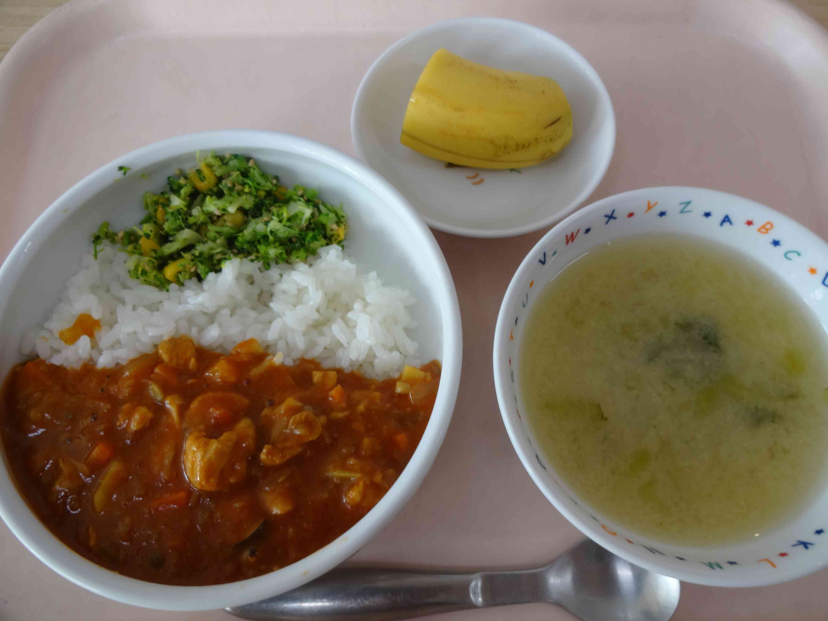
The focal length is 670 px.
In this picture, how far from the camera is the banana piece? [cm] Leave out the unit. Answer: 25
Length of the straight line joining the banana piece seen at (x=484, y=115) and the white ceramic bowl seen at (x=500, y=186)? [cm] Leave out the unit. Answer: 3
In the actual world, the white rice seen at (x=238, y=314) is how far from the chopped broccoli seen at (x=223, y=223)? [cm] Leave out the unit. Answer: 3
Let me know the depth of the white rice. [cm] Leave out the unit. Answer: 24
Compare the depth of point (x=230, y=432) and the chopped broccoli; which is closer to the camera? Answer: point (x=230, y=432)
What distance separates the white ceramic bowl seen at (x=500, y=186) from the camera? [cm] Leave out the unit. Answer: 27
